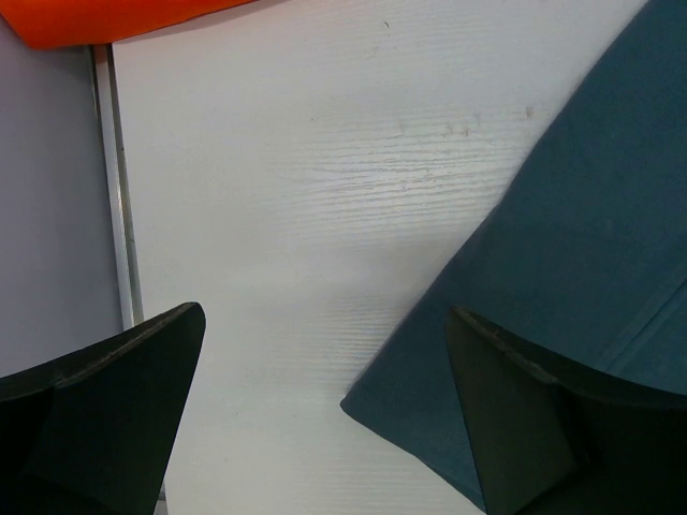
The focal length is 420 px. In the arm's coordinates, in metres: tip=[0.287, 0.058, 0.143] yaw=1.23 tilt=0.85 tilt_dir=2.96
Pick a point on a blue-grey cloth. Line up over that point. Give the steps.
Blue-grey cloth: at (575, 263)
Going straight down, the gripper lands at: (366, 280)
Gap right in the picture ≈ 0.127 m
Gap up in the picture ≈ 0.014 m
Picture right, in the arm's axes = (cos(yaw), sin(yaw)) = (cos(1.23), sin(1.23)) = (0.334, 0.942)
Picture up, in the arm's axes = (-sin(yaw), cos(yaw)) = (-0.942, 0.334)
Move = gap right × picture right + gap up × picture up = 0.127 × (0.334, 0.942) + 0.014 × (-0.942, 0.334) = (0.029, 0.124) m
Goal = tip + move = (0.287, 0.058) + (0.029, 0.124) = (0.316, 0.182) m
Length of the move = √(0.029² + 0.124²) = 0.127 m
Already lined up (within 0.02 m)? 0.127 ≥ 0.02, so no
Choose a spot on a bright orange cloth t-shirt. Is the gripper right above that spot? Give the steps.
Bright orange cloth t-shirt: at (48, 24)
Going straight down, the gripper lands at: (366, 280)
Gap right in the picture ≈ -0.209 m
Gap up in the picture ≈ 0.168 m
Picture right, in the arm's axes = (cos(yaw), sin(yaw)) = (cos(1.23), sin(1.23)) = (0.334, 0.942)
Picture up, in the arm's axes = (-sin(yaw), cos(yaw)) = (-0.942, 0.334)
Move = gap right × picture right + gap up × picture up = -0.209 × (0.334, 0.942) + 0.168 × (-0.942, 0.334) = (-0.228, -0.141) m
Goal = tip + move = (0.287, 0.058) + (-0.228, -0.141) = (0.059, -0.083) m
Length of the move = √((-0.228)² + (-0.141)²) = 0.268 m
Lined up (within 0.02 m)? 0.268 ≥ 0.02, so no
